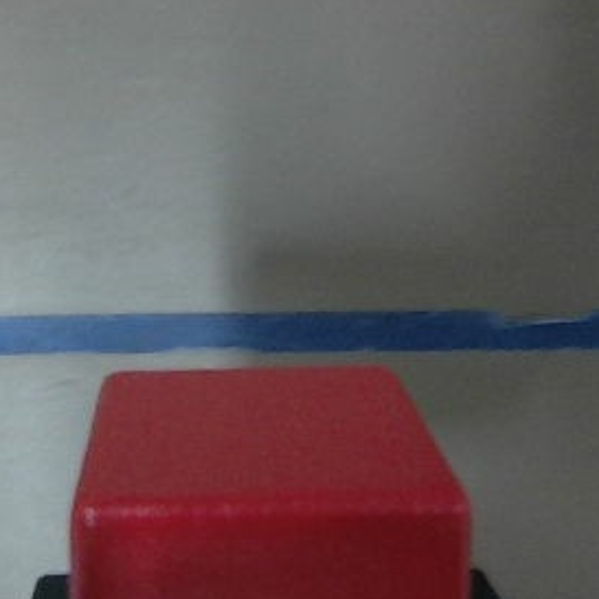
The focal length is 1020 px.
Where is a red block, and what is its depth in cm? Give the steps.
Position in the image: (270, 516)
Opposite edges: (73, 575), (466, 575)
Apparent span = 466 - 73 = 393 px
Physical span ~ 5.1 cm
Distance = focal length * physical span / apparent span = 1020 * 5.1 / 393 = 13.2 cm
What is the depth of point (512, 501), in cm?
24.9
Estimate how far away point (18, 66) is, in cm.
24.9
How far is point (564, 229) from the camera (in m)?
0.237
